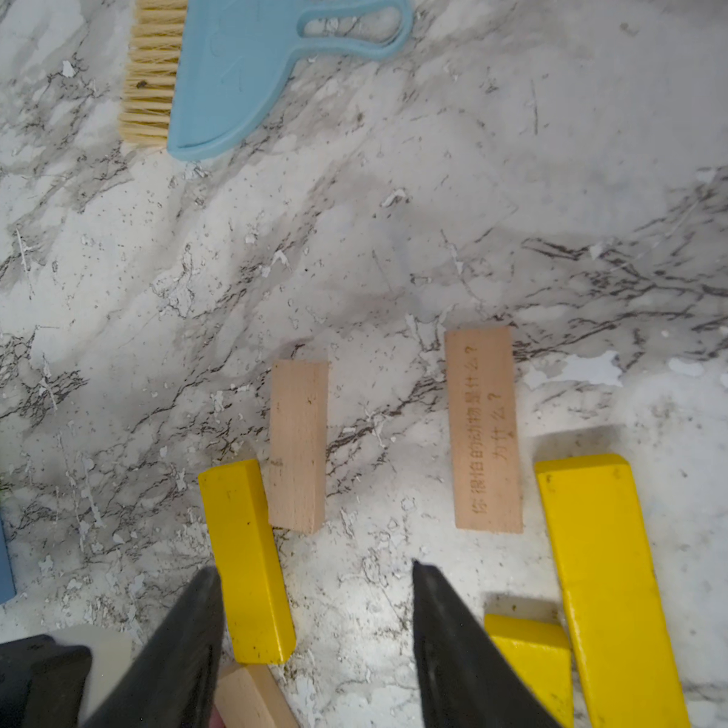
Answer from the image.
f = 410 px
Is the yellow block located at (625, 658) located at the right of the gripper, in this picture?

Yes.

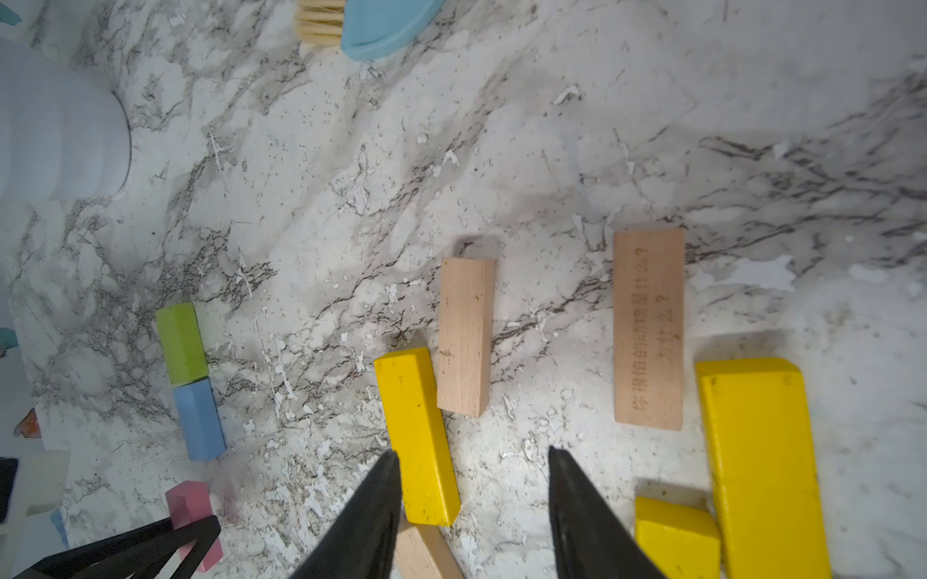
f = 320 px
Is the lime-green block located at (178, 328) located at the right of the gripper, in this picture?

No.

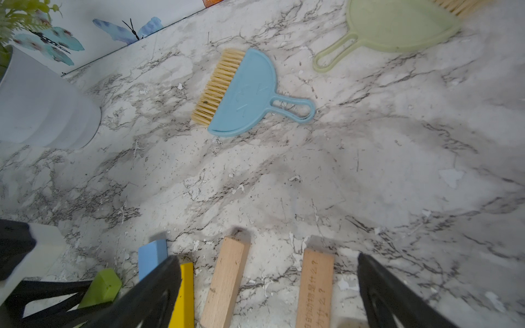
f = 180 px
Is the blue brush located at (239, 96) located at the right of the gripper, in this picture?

No.

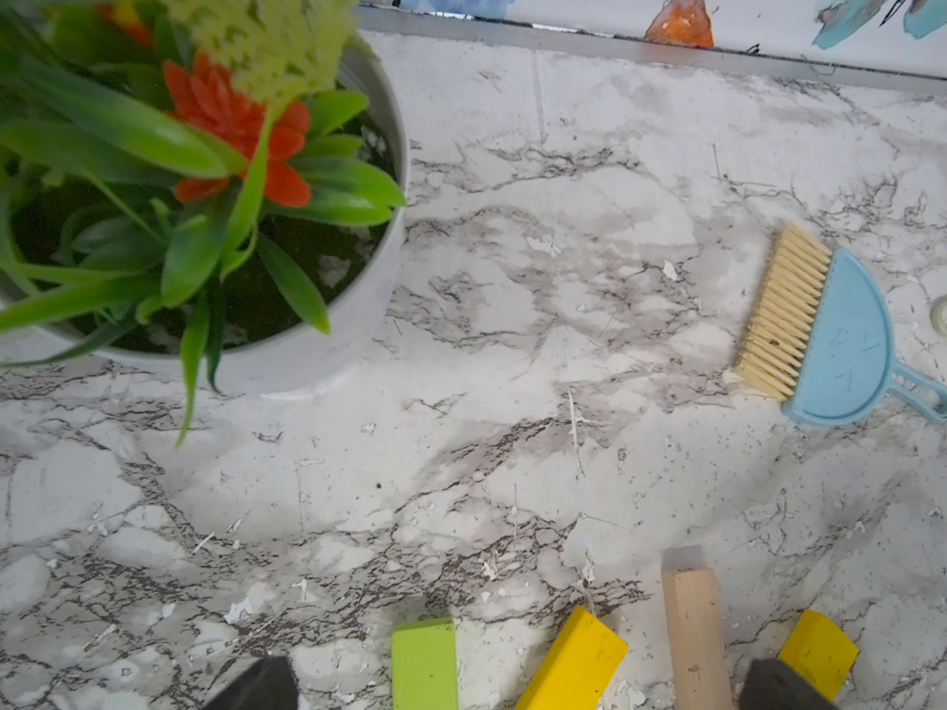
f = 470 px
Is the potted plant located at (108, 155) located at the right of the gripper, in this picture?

No.

